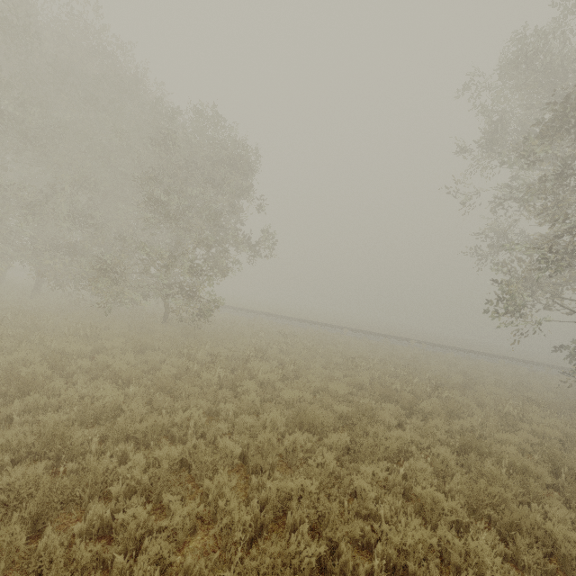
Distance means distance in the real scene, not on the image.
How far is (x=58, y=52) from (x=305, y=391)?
65.1 feet

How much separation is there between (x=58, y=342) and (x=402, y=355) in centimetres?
1858

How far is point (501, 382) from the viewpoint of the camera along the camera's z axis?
1544 centimetres

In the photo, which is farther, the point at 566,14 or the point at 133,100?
the point at 133,100

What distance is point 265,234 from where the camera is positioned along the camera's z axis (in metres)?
16.9

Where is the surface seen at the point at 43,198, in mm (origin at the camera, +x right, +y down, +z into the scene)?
(-10950, -4013, 12906)

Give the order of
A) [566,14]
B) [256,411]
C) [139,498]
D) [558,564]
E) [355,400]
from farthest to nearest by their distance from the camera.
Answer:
[566,14]
[355,400]
[256,411]
[558,564]
[139,498]

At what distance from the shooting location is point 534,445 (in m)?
8.56

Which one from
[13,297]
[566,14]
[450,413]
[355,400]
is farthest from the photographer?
[13,297]

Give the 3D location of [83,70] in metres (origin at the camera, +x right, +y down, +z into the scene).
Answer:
(-11.44, -12.15, 16.09)

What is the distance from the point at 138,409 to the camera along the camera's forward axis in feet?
21.5

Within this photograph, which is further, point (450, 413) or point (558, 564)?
point (450, 413)

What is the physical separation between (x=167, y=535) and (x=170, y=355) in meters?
7.39

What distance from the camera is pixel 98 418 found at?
6031 millimetres

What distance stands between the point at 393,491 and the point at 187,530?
3.60 metres

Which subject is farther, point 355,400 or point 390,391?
point 390,391

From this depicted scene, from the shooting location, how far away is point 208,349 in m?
11.8

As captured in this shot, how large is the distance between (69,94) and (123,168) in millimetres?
4537

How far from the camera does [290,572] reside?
132 inches

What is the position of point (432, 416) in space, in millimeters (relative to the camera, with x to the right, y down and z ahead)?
(4820, 4279, 9609)

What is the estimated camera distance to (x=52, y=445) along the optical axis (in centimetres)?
464

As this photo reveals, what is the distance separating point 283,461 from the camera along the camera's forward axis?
19.8 feet
